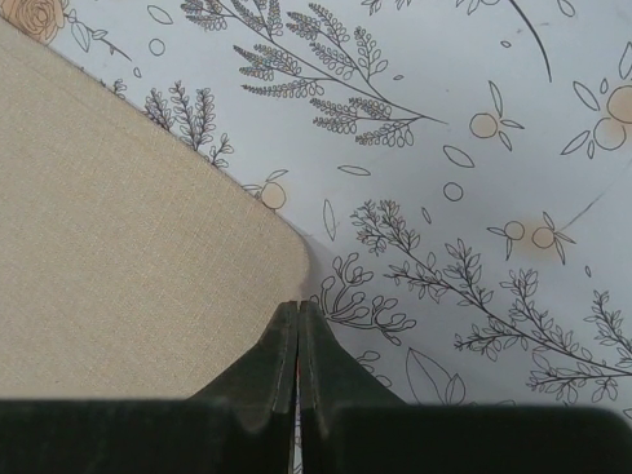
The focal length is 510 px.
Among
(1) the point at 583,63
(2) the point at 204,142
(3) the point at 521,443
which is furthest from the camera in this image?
(2) the point at 204,142

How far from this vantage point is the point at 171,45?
182 millimetres

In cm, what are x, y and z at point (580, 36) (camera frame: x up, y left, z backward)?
(6.1, -8.0, -15.5)

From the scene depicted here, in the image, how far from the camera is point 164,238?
188 mm

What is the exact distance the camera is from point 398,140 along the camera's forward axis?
168 mm

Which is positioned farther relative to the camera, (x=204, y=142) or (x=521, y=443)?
(x=204, y=142)

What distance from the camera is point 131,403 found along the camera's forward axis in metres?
0.034

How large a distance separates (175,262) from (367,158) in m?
0.080

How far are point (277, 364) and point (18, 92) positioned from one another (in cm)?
17.0

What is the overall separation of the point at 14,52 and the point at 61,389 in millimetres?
135

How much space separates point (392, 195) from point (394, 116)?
0.085 feet

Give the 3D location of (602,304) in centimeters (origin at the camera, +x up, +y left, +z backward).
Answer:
(-2.1, -9.0, -15.9)

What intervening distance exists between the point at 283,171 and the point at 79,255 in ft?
0.291

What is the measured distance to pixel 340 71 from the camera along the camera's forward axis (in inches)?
6.72

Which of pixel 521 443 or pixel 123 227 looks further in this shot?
pixel 123 227

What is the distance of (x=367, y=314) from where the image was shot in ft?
0.573

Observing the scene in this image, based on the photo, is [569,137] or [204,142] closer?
[569,137]

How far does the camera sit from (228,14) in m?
0.177

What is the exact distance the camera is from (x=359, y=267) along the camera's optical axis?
174mm

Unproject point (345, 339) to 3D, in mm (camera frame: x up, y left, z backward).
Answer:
(-36, -10, -177)

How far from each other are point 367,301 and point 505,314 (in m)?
0.045

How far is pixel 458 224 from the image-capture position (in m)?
0.166

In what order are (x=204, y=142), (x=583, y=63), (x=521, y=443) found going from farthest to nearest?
1. (x=204, y=142)
2. (x=583, y=63)
3. (x=521, y=443)
